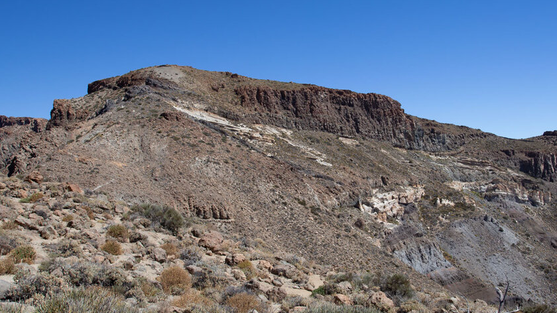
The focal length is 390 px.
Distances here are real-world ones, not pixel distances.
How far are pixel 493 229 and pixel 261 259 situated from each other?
1121 inches

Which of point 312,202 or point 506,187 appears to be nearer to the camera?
point 312,202

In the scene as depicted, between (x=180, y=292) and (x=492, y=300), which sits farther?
(x=492, y=300)

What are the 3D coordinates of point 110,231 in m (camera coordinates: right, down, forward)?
(-5.01, 2.28, 12.59)

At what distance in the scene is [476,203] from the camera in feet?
129

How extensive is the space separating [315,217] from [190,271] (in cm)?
1390

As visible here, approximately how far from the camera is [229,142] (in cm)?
2814

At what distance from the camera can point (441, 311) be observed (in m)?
10.8

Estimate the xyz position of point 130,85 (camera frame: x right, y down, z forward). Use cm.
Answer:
(-1244, -612, 3547)

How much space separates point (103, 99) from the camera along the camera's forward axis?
114 feet

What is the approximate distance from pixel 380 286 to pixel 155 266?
27.4ft

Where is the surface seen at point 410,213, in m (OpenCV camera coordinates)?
(11.57, 4.99, 32.77)

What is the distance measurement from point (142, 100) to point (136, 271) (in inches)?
903

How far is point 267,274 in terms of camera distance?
1237cm

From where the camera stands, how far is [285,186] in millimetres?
25706

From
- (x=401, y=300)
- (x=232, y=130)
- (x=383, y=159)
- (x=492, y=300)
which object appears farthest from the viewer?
(x=383, y=159)

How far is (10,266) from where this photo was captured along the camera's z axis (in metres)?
8.63

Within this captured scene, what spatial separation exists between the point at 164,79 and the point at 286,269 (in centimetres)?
2864

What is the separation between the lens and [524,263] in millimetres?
31693

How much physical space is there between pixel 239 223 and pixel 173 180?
4.25 meters

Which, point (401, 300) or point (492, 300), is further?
point (492, 300)

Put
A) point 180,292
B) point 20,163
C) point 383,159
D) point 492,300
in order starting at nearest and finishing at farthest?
1. point 180,292
2. point 20,163
3. point 492,300
4. point 383,159

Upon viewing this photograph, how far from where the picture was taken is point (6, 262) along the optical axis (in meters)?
8.77
